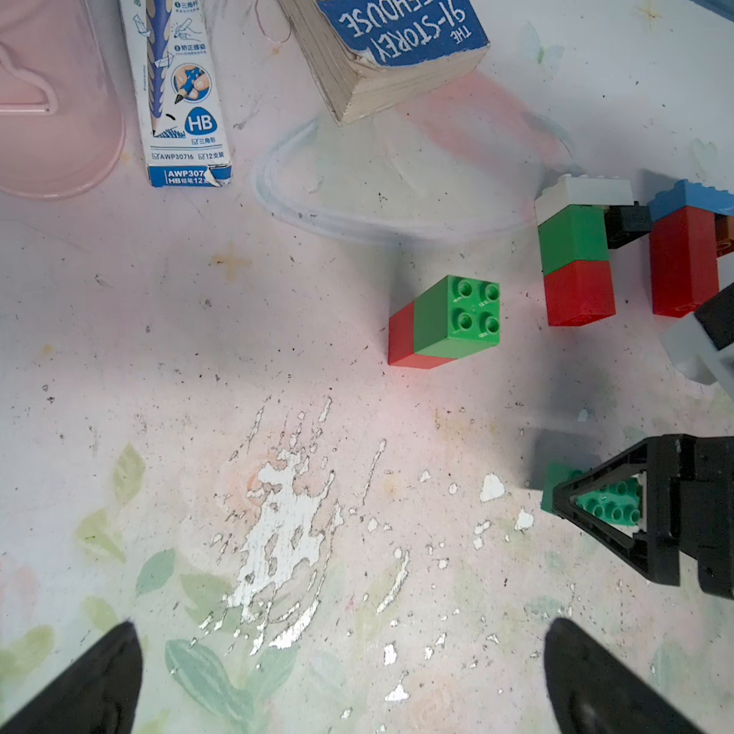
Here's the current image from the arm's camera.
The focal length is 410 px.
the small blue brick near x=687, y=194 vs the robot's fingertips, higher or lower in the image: higher
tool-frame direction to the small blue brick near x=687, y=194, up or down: up
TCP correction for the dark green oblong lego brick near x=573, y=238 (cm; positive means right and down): (+16.9, -4.6)
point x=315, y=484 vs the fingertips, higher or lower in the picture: higher
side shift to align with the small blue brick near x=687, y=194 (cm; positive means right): +28.3
